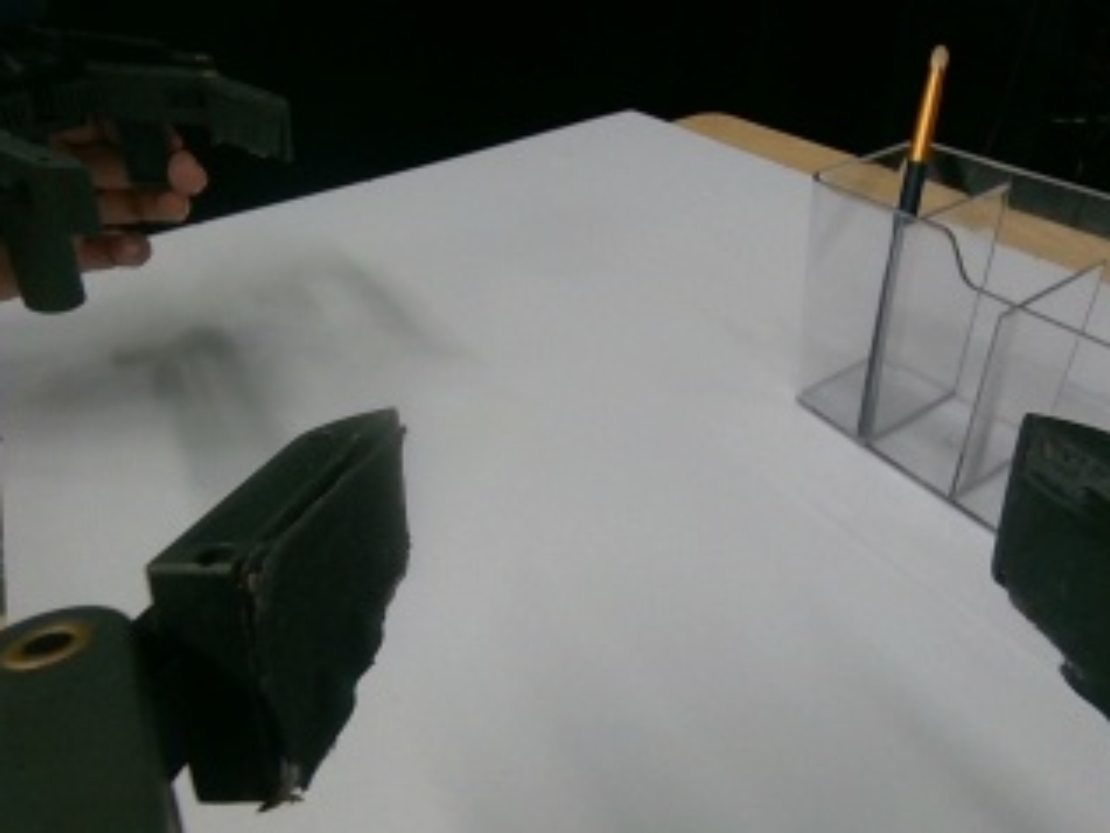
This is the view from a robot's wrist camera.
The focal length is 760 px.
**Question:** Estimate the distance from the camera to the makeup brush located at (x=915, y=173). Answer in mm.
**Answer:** Approximately 286 mm.

